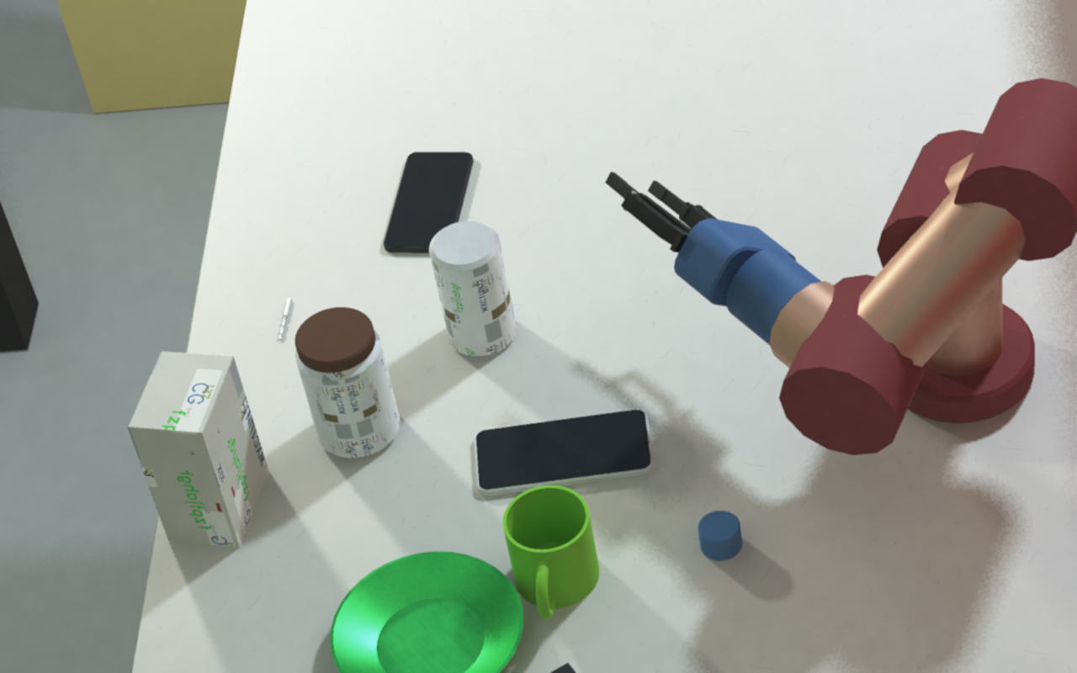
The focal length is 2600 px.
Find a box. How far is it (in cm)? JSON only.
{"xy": [199, 448], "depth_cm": 224.0}
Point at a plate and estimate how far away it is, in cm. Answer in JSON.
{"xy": [428, 617], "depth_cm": 224.3}
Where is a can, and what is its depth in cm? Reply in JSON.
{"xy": [473, 288], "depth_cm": 239.2}
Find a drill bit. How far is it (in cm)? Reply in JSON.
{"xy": [284, 317], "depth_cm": 252.8}
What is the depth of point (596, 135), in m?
2.662
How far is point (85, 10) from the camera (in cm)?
400.9
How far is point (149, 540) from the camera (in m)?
3.506
